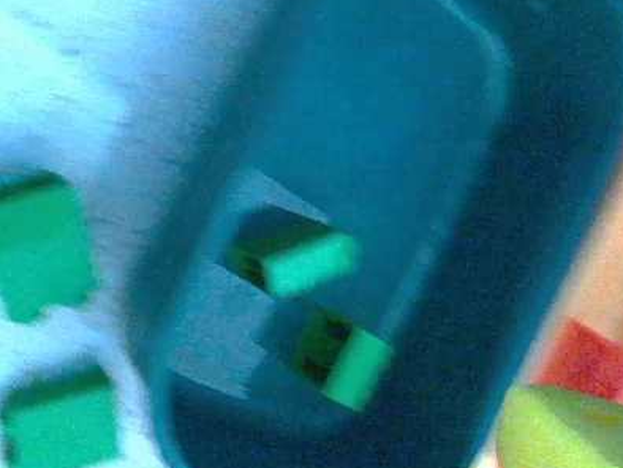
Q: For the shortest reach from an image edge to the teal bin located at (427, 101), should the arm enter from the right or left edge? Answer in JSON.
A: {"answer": "right"}
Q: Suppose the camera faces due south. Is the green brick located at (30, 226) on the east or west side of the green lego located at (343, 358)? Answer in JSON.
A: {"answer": "east"}
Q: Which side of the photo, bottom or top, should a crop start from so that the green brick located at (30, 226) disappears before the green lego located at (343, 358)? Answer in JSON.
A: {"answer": "top"}
